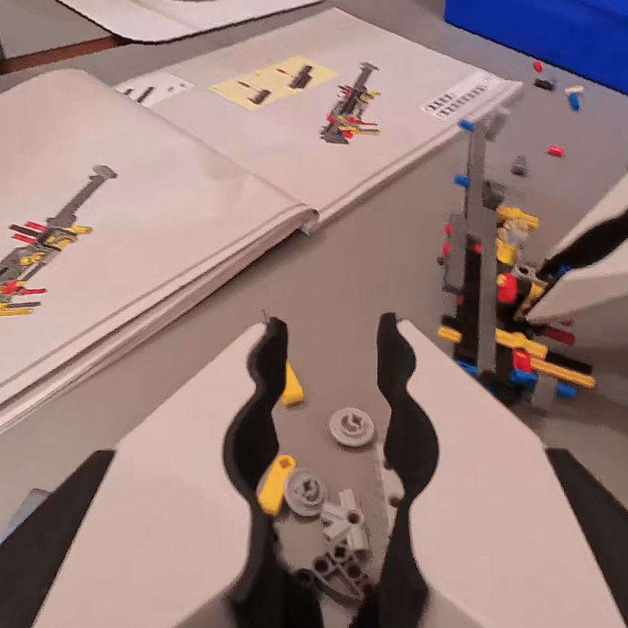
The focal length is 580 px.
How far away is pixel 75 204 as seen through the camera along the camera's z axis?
320 mm

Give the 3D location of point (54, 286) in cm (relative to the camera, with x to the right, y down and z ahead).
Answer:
(-11.9, -1.0, 27.6)

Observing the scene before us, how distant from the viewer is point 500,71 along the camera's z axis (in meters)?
0.52

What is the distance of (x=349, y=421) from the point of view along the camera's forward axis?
0.23m

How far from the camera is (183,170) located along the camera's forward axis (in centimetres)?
34.3

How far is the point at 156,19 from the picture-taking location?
1.692 ft

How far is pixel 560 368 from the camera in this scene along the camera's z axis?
0.797 ft

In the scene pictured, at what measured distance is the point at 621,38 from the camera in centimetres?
49.5

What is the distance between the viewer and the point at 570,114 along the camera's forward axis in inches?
18.70

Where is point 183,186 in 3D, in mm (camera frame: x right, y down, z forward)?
(-71, -66, 335)

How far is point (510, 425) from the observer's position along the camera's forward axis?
0.320 ft

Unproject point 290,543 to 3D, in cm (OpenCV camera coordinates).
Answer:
(-0.8, 8.4, 19.9)
